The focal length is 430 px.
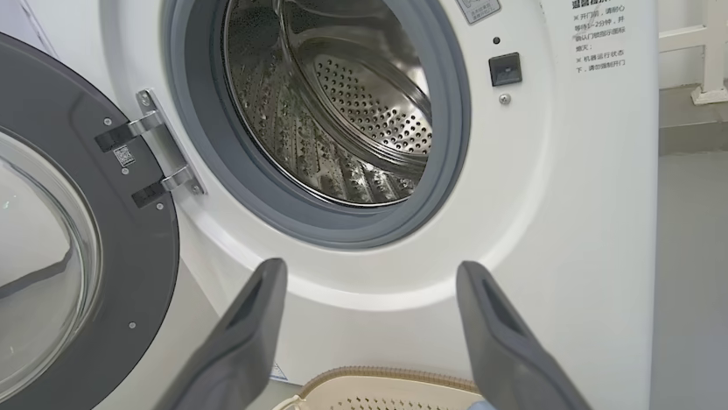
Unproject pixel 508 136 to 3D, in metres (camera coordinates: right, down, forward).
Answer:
(0.110, -0.052, 0.331)

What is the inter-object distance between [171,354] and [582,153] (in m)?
0.841

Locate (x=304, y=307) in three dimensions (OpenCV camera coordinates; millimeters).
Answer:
(-76, 130, 542)

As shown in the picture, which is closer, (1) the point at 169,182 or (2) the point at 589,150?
(2) the point at 589,150

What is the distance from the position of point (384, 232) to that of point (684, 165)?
79.8 centimetres

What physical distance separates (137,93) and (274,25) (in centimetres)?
24.5

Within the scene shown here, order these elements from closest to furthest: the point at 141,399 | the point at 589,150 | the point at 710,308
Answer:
the point at 589,150 → the point at 710,308 → the point at 141,399

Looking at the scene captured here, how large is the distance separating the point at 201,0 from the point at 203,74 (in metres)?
0.084

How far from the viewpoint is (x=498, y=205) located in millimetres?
368

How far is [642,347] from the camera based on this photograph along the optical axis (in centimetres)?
36.3

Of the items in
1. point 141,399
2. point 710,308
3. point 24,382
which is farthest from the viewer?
point 141,399

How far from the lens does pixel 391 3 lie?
308 mm

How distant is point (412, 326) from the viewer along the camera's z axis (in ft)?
1.559

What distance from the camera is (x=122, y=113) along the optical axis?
0.457 metres

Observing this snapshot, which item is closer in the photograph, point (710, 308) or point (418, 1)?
point (418, 1)

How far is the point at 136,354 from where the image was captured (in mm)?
493

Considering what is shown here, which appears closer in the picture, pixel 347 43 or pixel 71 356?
pixel 71 356

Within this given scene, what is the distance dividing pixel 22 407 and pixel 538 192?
555 millimetres

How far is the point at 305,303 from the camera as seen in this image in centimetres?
53.6

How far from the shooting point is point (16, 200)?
389mm

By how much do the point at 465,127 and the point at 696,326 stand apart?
484 mm

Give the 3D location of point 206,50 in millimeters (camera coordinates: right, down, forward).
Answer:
(-168, -163, 447)

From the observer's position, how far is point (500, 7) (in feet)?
0.932
